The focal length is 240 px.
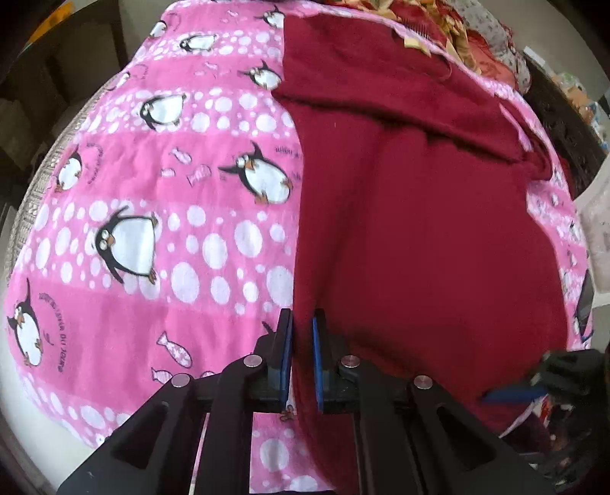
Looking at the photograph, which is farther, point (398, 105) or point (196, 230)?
point (398, 105)

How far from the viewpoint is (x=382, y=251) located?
14.7 centimetres

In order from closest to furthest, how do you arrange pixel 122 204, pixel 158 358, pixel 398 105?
pixel 158 358 → pixel 122 204 → pixel 398 105

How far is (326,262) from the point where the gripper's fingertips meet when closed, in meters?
0.033

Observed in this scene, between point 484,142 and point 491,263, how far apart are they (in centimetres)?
16.5

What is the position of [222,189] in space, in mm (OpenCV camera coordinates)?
(-58, -46, 152)

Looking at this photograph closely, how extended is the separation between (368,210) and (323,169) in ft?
0.137

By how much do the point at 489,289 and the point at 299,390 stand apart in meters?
0.166

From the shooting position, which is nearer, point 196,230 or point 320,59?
point 196,230

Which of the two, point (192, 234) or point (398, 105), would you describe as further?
point (398, 105)

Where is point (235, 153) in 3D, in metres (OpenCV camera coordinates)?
(-0.053, -0.078, 0.163)

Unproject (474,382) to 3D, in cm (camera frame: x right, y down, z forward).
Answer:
(12.6, 9.4, 12.2)

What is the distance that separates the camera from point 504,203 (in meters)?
0.189

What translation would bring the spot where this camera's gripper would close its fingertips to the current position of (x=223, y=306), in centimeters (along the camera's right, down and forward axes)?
(-4.8, -0.5, 0.1)

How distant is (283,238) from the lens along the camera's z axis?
0.497 feet

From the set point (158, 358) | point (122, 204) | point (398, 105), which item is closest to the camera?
point (158, 358)

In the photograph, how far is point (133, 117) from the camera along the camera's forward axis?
151 millimetres

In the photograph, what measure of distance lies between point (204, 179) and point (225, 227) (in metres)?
0.042

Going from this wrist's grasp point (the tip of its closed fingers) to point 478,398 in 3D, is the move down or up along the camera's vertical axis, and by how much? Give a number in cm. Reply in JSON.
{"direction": "down", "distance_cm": 7.4}

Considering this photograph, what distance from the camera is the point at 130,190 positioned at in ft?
0.439

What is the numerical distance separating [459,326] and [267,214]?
157 millimetres

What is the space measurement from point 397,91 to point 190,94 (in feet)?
0.716

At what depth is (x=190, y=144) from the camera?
0.520ft

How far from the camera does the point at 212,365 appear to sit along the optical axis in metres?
0.118

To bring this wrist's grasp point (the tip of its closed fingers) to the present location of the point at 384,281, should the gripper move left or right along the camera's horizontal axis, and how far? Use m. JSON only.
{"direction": "right", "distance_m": 0.050}

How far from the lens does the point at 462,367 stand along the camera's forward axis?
0.124 metres

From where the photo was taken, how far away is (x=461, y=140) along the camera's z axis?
19.8 centimetres
